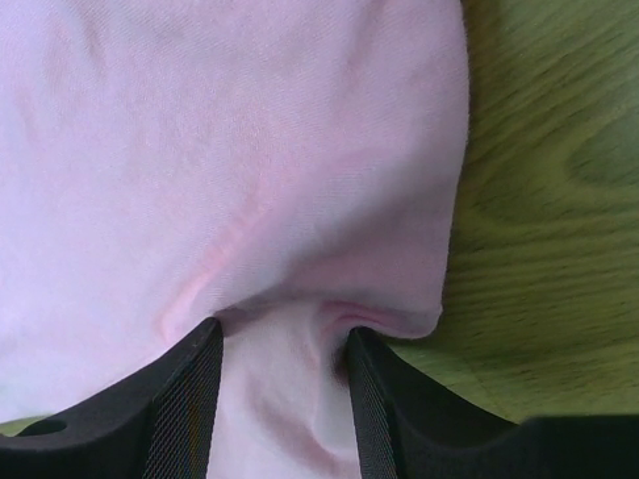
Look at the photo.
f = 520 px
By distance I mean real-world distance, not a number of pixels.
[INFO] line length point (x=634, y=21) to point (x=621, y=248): 1.7 inches
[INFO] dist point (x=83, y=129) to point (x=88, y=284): 2.6 inches
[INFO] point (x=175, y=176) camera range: 5.9 inches
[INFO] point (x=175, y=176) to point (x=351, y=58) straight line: 2.6 inches
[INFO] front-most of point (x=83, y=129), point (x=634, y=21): point (x=634, y=21)
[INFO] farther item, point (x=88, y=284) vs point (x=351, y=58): point (x=88, y=284)
